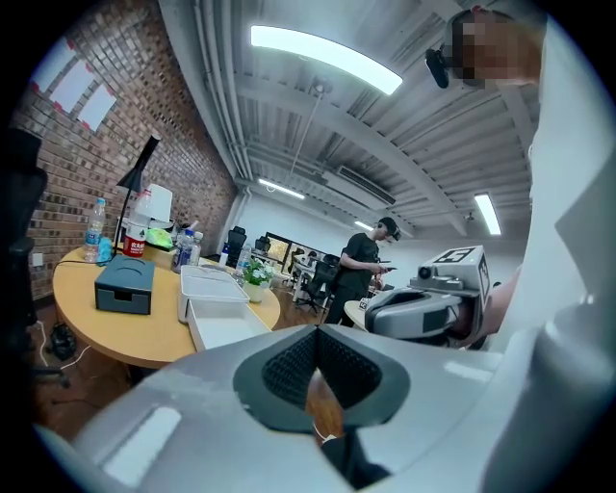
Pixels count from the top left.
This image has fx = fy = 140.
When the surface at <409, 166> and the surface at <421, 314> are compared by distance to the camera, the closer is the surface at <421, 314>.
In this image, the depth of the surface at <394, 144> is roughly 1.76 metres.
Relative to the camera, the surface at <187, 180> sits at a depth of 1.64 metres.
